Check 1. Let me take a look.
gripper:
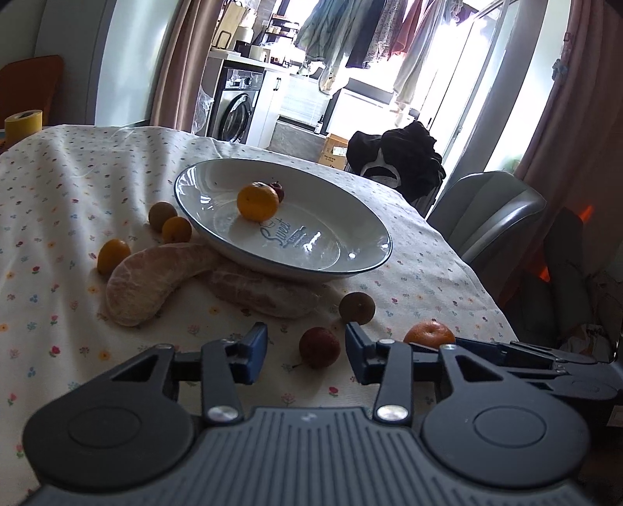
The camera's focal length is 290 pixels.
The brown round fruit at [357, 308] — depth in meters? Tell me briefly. 0.213 meters or so.
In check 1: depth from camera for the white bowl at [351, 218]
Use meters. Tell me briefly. About 0.316 meters.
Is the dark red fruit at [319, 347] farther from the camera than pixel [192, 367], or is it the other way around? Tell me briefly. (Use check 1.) The dark red fruit at [319, 347] sits farther back.
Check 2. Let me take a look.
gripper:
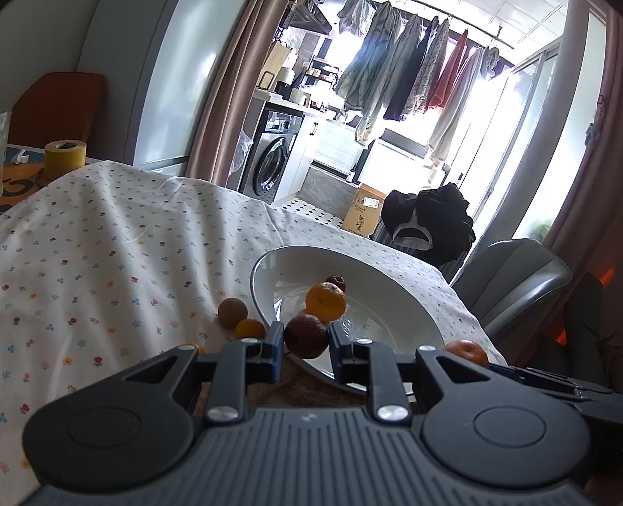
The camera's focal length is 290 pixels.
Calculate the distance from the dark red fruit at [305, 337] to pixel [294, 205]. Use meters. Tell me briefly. Looks like 2.587 meters.
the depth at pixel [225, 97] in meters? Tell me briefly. The depth is 1.018 meters.
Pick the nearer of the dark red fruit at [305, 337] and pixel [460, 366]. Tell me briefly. Pixel [460, 366], by the look of it.
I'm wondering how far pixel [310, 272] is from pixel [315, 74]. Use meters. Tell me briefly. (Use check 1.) Estimated: 2.426 meters.
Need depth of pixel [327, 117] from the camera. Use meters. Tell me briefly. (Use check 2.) Roughly 2.446 meters from the viewpoint.
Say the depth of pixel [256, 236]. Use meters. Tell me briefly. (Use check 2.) Roughly 0.392 meters.
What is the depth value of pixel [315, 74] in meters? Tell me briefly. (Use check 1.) I'd say 2.053 meters.
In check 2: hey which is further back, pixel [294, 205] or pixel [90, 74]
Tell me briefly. Pixel [294, 205] is the farther one.
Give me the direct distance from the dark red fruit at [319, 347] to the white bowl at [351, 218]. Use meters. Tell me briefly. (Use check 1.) About 0.182 meters, straight-line.
